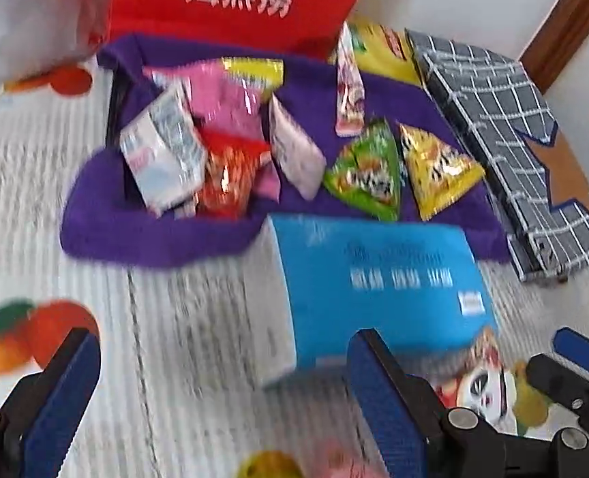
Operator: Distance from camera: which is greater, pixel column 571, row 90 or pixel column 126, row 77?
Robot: pixel column 571, row 90
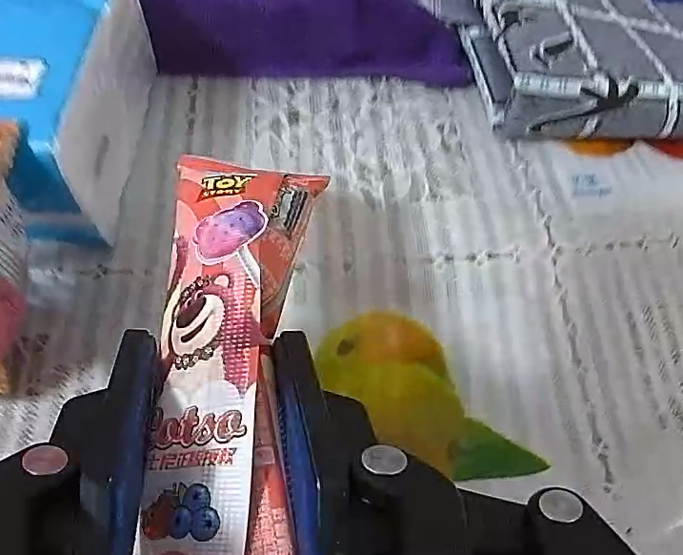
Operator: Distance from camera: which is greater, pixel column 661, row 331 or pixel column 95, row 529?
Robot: pixel column 661, row 331
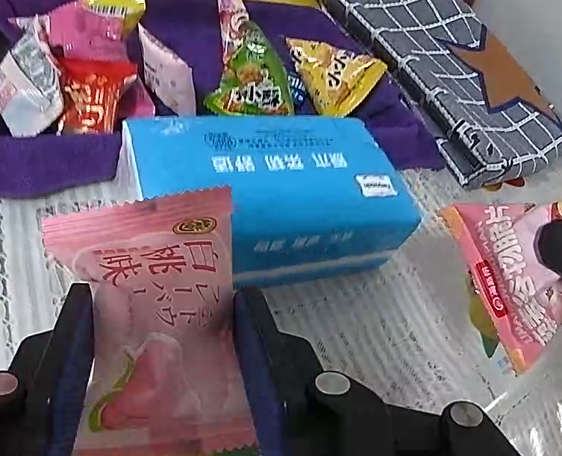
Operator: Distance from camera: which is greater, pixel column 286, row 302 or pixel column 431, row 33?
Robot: pixel column 431, row 33
